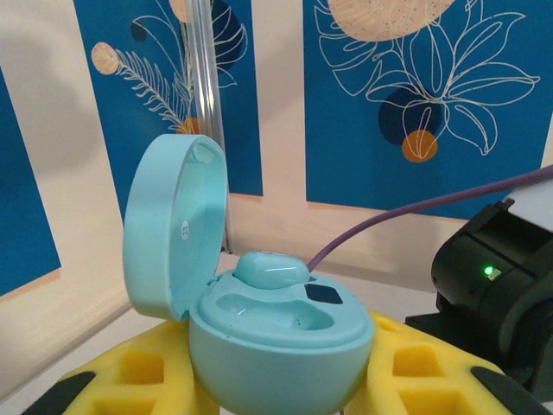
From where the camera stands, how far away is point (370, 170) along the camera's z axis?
2.249 ft

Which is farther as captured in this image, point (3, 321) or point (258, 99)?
point (258, 99)

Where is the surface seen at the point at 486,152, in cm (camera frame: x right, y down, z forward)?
(36.3, -9.2, 58.3)

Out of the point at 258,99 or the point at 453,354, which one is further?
the point at 258,99

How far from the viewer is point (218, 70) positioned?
0.77m

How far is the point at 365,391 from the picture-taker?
0.06 metres

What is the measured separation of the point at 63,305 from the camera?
21.39 inches

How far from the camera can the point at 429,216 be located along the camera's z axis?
0.66m

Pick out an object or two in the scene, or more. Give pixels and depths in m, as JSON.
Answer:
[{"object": "charging case", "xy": [276, 354], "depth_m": 0.055}]

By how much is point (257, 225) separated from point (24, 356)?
516mm

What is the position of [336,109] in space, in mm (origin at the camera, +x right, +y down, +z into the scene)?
(118, -192, 677)

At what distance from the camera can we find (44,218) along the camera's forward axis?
1.651 ft

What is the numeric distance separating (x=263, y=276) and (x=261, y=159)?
71.9 cm

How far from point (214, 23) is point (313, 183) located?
0.41m

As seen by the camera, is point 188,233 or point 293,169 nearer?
point 188,233

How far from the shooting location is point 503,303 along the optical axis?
0.17m

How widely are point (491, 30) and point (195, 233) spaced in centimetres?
63.4

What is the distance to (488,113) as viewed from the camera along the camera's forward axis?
0.56 m
